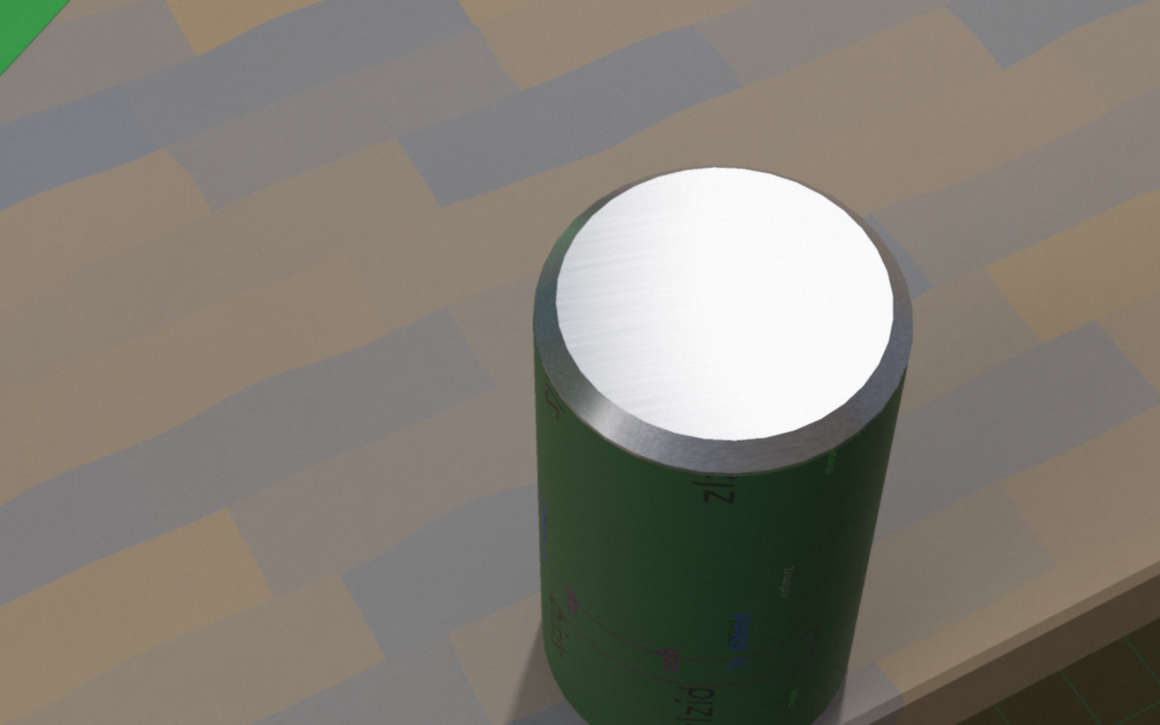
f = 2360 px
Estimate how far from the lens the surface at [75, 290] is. 560 millimetres
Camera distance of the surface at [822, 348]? 402 millimetres
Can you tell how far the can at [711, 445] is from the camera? 391 millimetres
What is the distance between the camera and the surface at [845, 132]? 588 millimetres
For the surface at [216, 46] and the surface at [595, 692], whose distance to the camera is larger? the surface at [216, 46]
